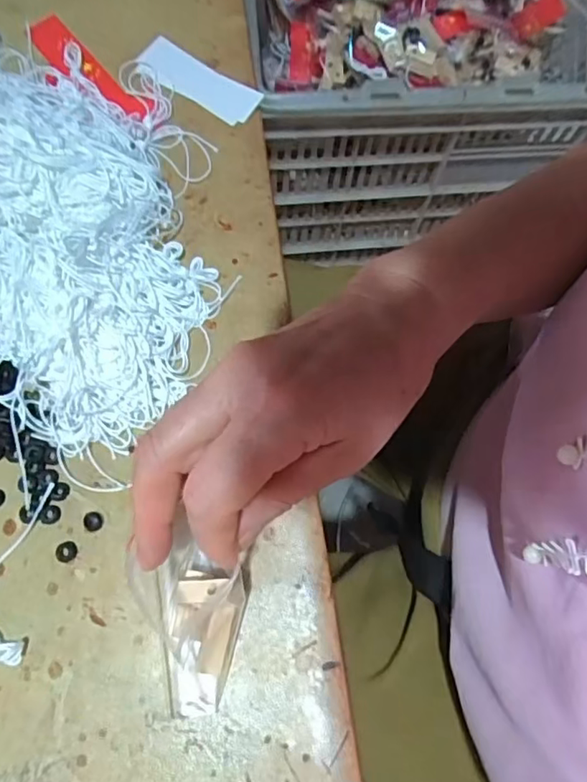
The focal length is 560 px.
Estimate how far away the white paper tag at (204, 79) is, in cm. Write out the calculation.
Edge pixels: (143, 50), (252, 113)
True span ≈ 8.3 cm
Apparent span = √((252 - 143)² + (113 - 50)²) = 126 px
Distance from the camera = focal length × true span / apparent span = 560 × 8.3 / 126 = 36.9 cm
